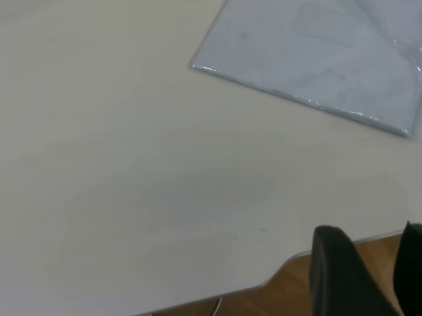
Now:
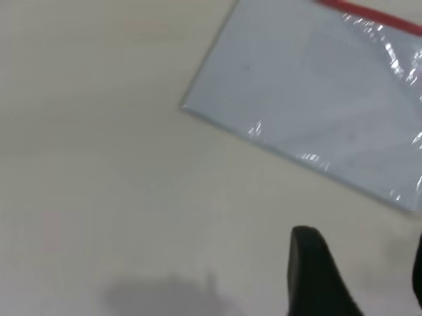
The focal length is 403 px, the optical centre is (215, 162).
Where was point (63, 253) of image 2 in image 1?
[95, 179]
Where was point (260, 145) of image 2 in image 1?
[262, 90]
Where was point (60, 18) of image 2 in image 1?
[95, 11]
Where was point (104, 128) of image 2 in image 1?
[129, 85]
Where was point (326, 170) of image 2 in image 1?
[320, 106]
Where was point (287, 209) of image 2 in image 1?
[289, 139]
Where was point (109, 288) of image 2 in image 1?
[134, 206]
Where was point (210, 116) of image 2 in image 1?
[217, 71]
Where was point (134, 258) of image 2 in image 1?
[154, 182]
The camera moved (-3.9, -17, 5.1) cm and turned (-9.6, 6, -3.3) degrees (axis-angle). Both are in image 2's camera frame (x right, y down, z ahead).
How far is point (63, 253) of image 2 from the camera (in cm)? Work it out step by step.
Same point in image 1: (95, 179)
Lens distortion: small
Corrected for the turn = (95, 179) rotated by (9.6, -6, 3.3) degrees = (47, 102)
Disparity in y = 102 − 253 = -151 px
Pixels from centre = 102 − 162 = -60 px
Depth = (focal length × move down − pixels from centre × move ahead) ÷ disparity = (403 × (-17) − (-60) × 5.1) ÷ (-151) = (-6851 − (-306)) ÷ (-151) = -6545 ÷ (-151) = 43.3 cm
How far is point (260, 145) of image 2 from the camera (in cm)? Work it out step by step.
Same point in image 1: (262, 90)
Lens distortion: small
Corrected for the turn = (262, 90) rotated by (9.6, -6, 3.3) degrees = (227, 20)
Disparity in y = 20 − 145 = -125 px
Pixels from centre = 20 − 162 = -142 px
Depth = (focal length × move down − pixels from centre × move ahead) ÷ disparity = (403 × (-17) − (-142) × 5.1) ÷ (-125) = (-6851 − (-724.2)) ÷ (-125) = -6126.8 ÷ (-125) = 49.0 cm
